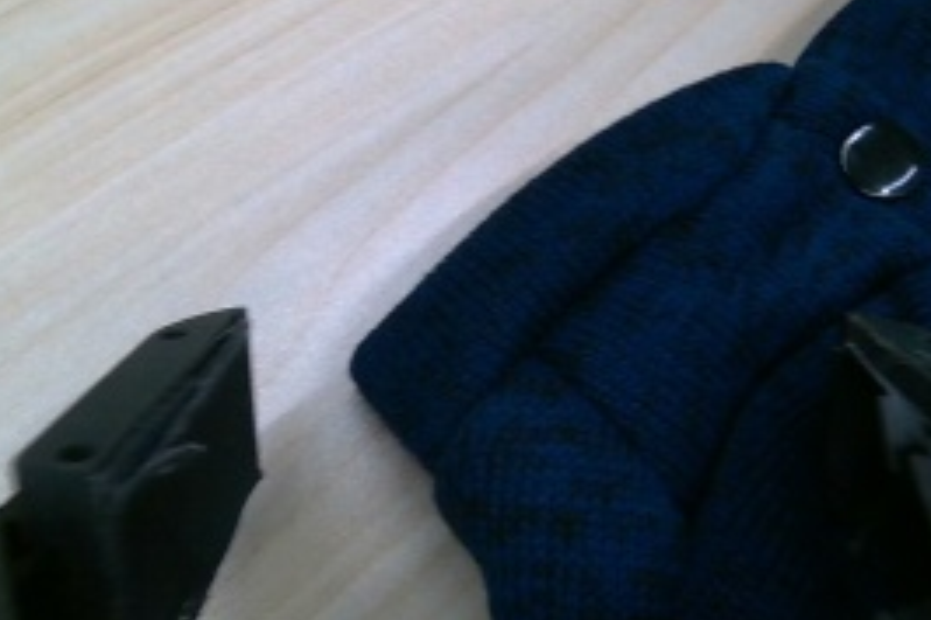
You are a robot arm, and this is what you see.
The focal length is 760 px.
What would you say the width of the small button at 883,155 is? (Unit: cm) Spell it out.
One centimetre.

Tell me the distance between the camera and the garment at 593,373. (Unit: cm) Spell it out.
Nine centimetres.

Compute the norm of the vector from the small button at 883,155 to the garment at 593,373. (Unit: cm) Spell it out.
Five centimetres.

